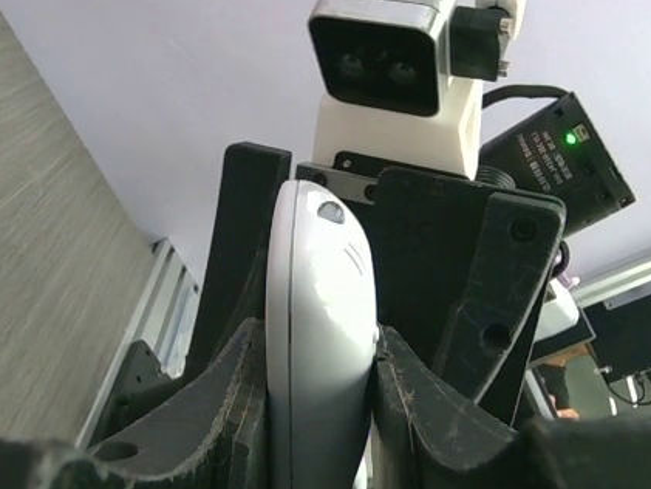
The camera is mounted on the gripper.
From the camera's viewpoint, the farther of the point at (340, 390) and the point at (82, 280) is the point at (82, 280).
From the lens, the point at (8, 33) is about 22.8 inches away.
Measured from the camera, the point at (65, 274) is 19.7 inches away.
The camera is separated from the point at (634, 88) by 27.5 inches.
